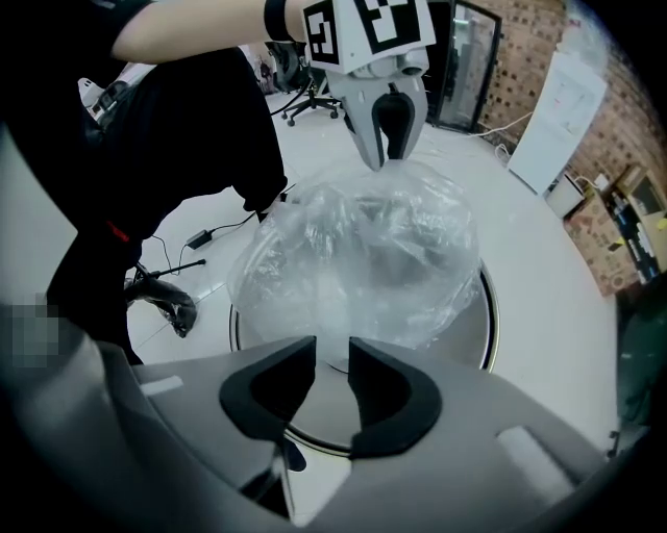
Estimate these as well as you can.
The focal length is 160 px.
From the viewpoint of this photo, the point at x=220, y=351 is 382 mm away.
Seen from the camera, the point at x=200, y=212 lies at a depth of 695 mm.
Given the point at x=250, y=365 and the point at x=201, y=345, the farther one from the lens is the point at x=201, y=345.
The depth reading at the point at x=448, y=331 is 337 mm.
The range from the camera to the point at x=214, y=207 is 691 mm.
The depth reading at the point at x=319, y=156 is 763 mm.
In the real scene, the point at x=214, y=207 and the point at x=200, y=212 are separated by 104 mm, point to point.
